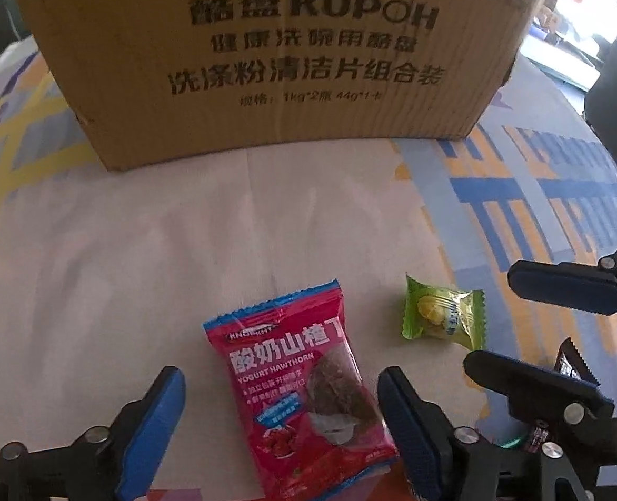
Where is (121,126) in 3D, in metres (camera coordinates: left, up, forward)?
(0.089, 0.064, 0.131)

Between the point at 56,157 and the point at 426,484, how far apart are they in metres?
0.264

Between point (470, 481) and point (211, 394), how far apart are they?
99mm

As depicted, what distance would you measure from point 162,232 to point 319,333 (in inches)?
3.55

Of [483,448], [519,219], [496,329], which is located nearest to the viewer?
[483,448]

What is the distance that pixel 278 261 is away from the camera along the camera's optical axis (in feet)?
0.471

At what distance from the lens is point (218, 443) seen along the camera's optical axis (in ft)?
0.346

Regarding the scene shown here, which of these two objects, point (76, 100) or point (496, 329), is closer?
point (76, 100)

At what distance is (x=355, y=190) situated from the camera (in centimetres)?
16.5

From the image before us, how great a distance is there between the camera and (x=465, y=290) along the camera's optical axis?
144 millimetres

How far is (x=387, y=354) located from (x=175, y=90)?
148 millimetres

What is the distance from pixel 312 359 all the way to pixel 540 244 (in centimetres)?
15.9

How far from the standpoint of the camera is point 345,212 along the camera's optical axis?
0.158m

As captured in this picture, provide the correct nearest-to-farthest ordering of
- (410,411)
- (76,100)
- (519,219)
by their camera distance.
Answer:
(410,411), (76,100), (519,219)

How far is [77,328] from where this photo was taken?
0.120 m

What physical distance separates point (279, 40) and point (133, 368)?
0.493 feet

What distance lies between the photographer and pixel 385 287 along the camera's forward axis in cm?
14.2

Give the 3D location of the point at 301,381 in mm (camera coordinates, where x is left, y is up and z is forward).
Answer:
(2, -45, 106)

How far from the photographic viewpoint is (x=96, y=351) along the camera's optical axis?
0.116 metres

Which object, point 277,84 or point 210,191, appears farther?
point 210,191

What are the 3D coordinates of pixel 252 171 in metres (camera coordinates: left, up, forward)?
(0.029, 0.042, 0.166)

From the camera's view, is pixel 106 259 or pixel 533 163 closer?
pixel 106 259

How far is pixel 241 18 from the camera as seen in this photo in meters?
0.100
